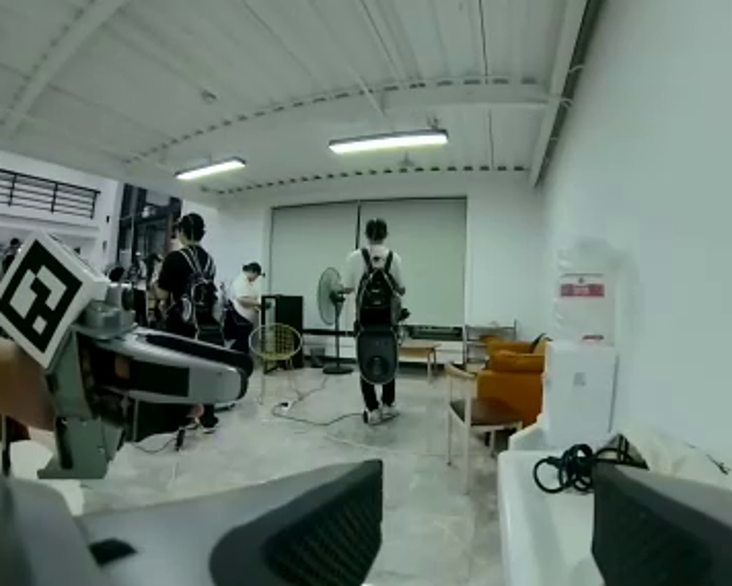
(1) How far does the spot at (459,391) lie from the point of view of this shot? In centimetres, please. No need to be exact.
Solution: About 339 centimetres.
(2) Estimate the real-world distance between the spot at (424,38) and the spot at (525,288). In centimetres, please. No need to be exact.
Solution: About 324 centimetres.
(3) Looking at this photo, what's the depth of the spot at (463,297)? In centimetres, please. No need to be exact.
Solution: About 430 centimetres.
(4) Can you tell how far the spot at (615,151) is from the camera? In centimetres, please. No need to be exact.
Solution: About 108 centimetres.
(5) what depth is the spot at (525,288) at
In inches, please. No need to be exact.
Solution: About 154 inches.
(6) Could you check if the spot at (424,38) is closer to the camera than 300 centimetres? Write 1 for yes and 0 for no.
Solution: 1
